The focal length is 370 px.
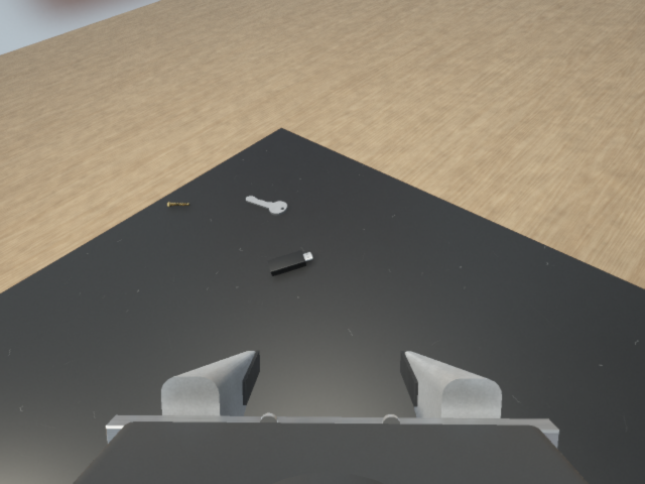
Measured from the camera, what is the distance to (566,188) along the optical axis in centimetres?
120.9

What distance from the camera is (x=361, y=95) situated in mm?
1856

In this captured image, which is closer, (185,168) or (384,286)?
(384,286)

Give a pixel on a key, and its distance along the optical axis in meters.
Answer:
[272,207], 0.377 meters

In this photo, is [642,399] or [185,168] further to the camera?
[185,168]

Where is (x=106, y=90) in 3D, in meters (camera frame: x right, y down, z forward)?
(-1.402, -0.983, 2.384)

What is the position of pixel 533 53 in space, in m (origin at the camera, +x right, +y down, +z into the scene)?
(1.099, -0.978, 1.913)

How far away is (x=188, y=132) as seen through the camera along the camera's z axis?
72.08 inches

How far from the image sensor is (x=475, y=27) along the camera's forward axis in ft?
7.44

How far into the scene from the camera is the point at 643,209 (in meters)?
1.10

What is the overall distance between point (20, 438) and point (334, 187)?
1.058ft

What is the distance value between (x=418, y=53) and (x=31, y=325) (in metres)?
2.28

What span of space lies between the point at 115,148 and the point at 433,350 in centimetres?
198.7

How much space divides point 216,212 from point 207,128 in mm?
1609

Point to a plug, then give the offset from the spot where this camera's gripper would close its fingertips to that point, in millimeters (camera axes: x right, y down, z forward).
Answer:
[288, 262], offset (-32, -35, 154)

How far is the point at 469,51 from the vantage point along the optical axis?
2037 millimetres

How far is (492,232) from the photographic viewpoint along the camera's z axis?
0.32 meters

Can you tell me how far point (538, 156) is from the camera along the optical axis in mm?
1338

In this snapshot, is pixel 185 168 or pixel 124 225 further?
pixel 185 168
